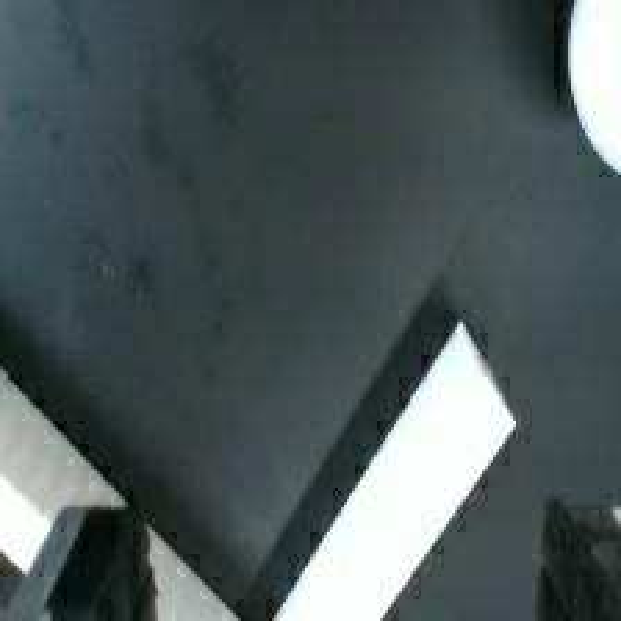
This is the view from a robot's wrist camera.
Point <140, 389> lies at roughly 21 centimeters from the camera.
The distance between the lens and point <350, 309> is 20 centimeters.
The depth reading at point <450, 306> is 21 centimeters.
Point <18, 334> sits 20 centimeters from the camera.
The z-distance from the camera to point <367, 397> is 22 centimeters.
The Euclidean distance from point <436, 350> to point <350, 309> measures 4 centimeters.
